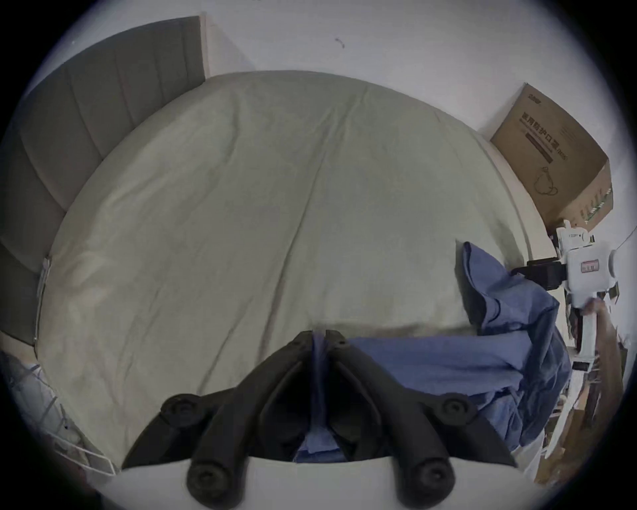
please estimate depth for the blue shirt at column 448, row 366
Roughly is fine. Tell me briefly. -> About 0.13 metres.
please estimate depth for the spot at pixel column 447, row 346
Roughly is fine. Tell me briefly. -> About 0.14 metres.
please estimate depth for the spot at pixel column 318, row 308
Roughly is fine. Tell me briefly. -> About 0.14 metres.
please estimate depth for the spot at pixel column 404, row 346
Roughly is fine. Tell me briefly. -> About 0.14 metres.
please estimate depth for the spot at pixel column 181, row 321
Roughly is fine. Tell me briefly. -> About 0.12 metres.
